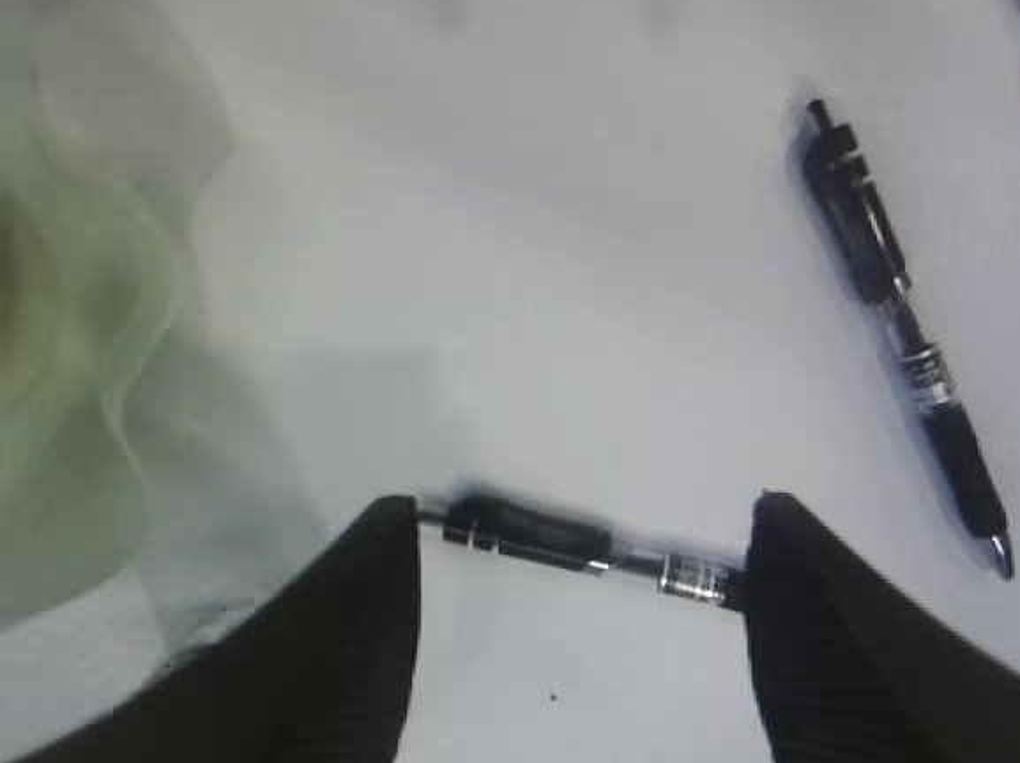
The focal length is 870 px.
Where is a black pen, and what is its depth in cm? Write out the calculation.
Position in the image: (481, 520)
Edge pixels: (575, 571), (587, 521)
Span in the image = √((587 − 575)² + (571 − 521)²) = 51 px
Actual span ≈ 1.5 cm
Depth = focal length × actual span ÷ span in the image = 870 × 1.5 ÷ 51 = 25.6 cm
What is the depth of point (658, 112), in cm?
24.3
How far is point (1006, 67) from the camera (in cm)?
23.4
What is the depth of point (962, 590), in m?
0.26
